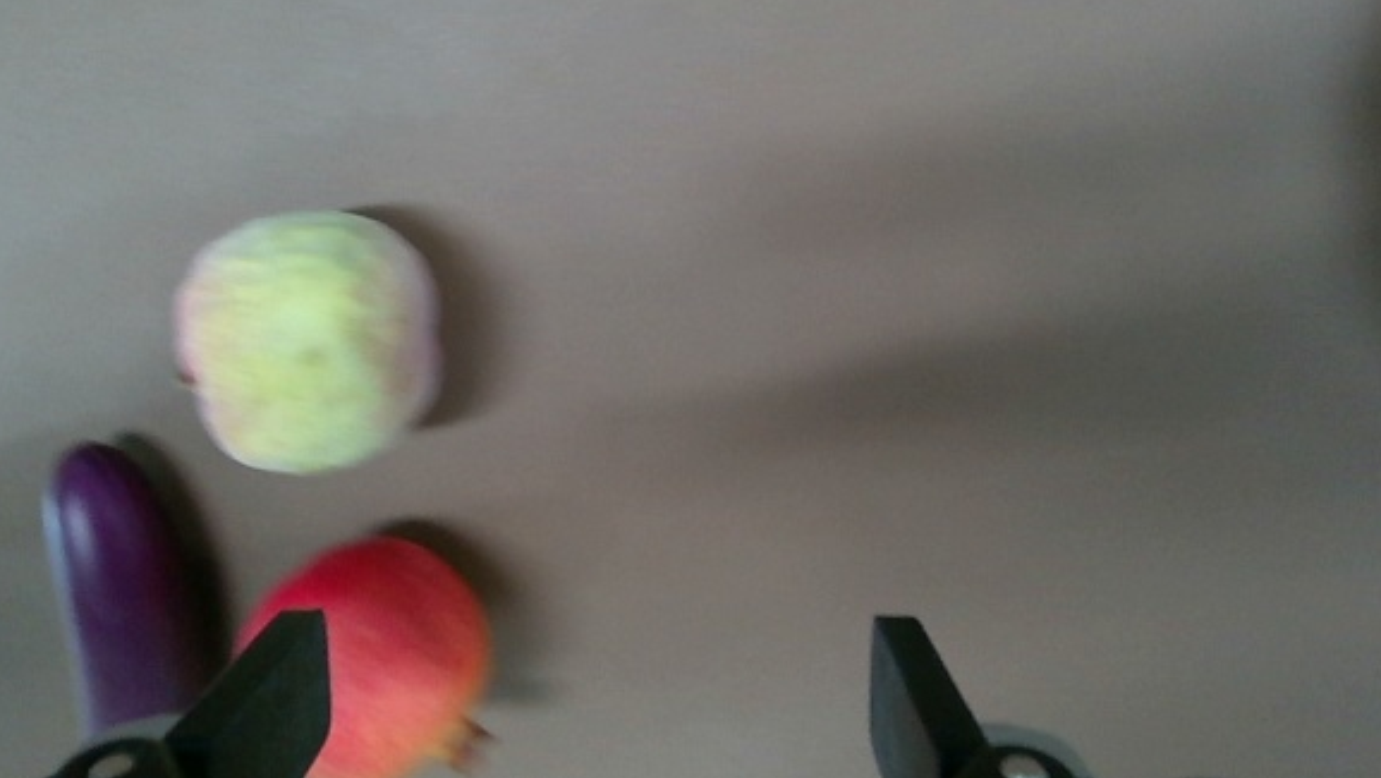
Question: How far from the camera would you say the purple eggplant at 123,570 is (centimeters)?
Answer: 32.3

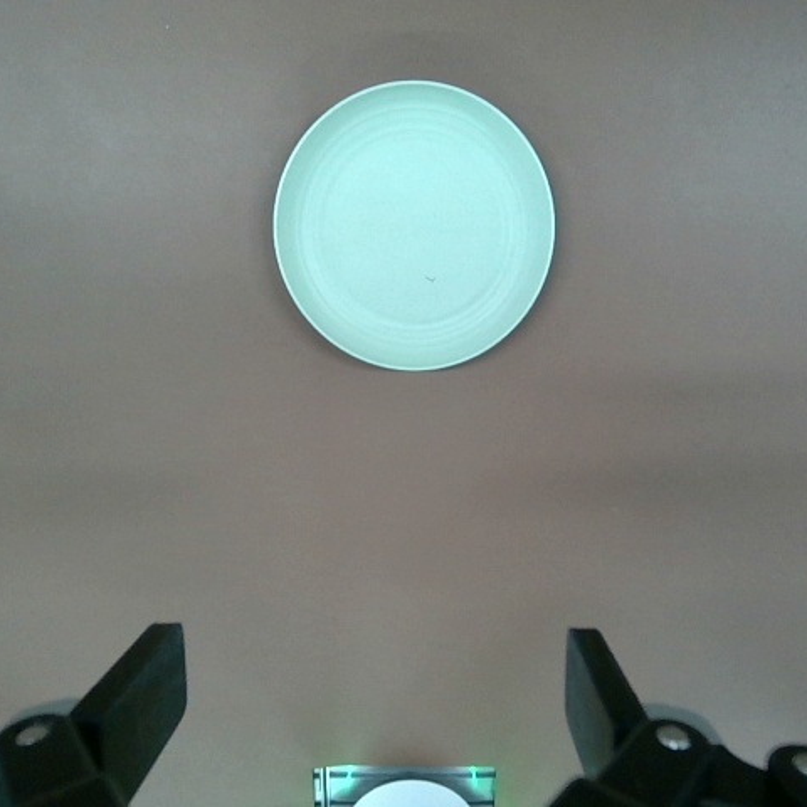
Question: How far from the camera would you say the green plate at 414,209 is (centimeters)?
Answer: 54.2

